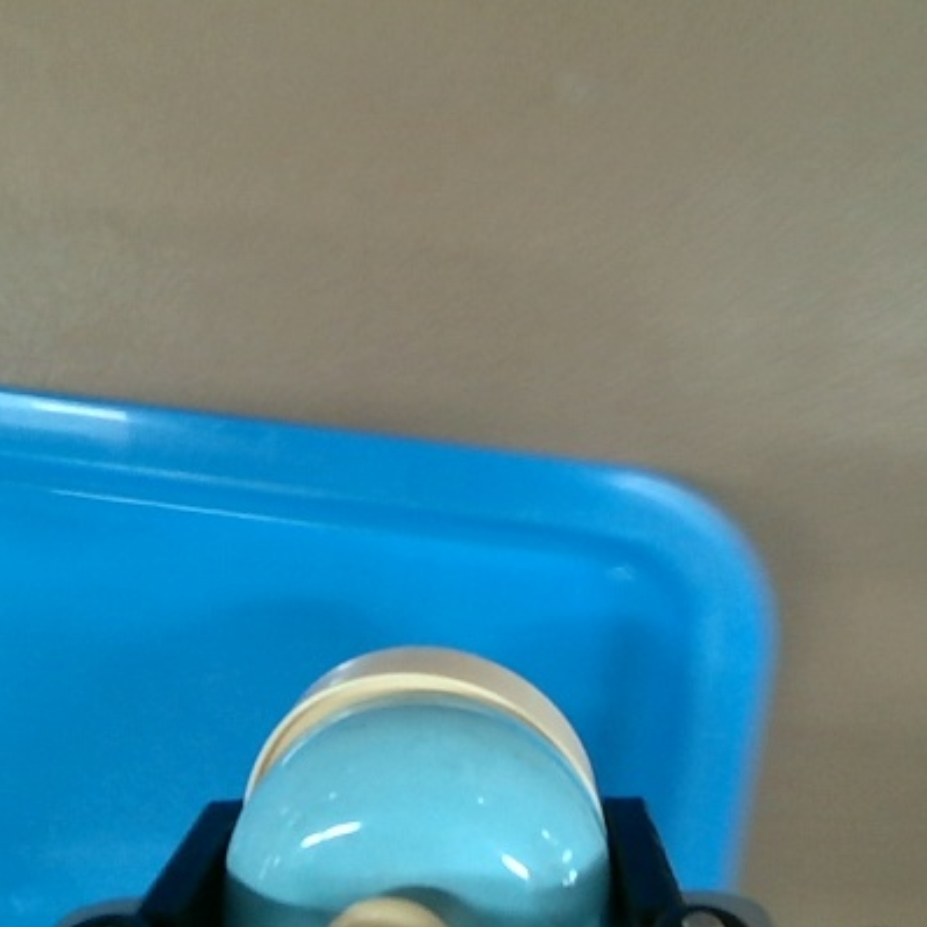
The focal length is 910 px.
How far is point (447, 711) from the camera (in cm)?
13.2
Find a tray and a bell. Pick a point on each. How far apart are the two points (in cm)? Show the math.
Tray: pixel (15, 647), depth ≈ 21.9 cm
Bell: pixel (419, 785), depth ≈ 12.2 cm
Gap across the image ≈ 10.6 cm
Depth gap = 21.9 - 12.2 = 9.7 cm
Straight-line distance = √(gap across the image² + depth gap²) = √(10.6² + 9.7²) = 14.4 cm
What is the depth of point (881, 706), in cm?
21.8
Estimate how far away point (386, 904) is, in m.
0.115
